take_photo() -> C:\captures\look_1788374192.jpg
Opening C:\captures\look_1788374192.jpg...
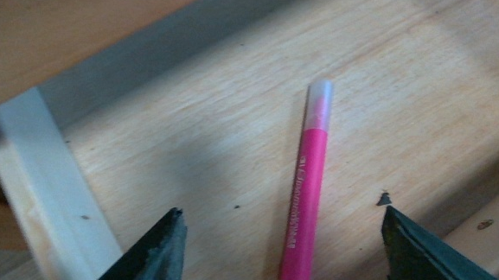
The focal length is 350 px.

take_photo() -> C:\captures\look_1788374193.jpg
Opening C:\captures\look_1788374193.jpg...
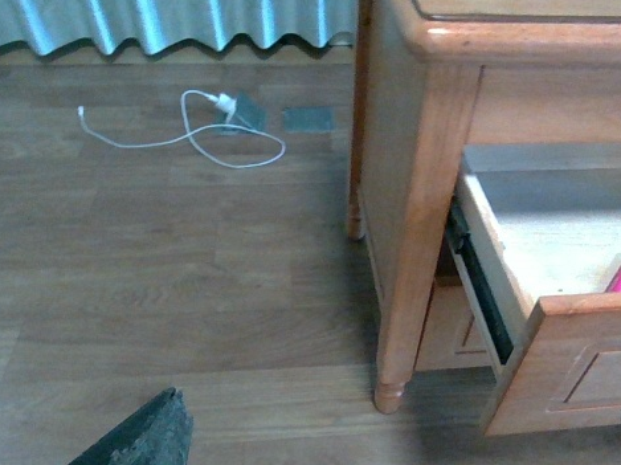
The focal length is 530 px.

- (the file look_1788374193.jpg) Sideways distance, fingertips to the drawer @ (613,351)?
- Right 0.153 metres.
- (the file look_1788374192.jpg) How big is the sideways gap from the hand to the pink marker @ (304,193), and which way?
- Right 0.026 metres.
